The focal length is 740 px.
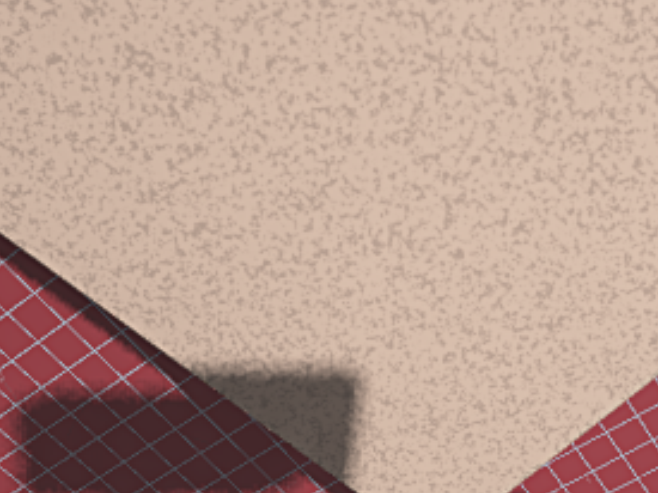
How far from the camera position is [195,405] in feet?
0.73

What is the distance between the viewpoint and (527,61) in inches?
4.59

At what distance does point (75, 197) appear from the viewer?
0.446 ft

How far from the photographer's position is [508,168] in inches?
4.83

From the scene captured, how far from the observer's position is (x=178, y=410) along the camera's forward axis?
225mm

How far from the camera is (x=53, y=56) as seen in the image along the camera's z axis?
128 millimetres
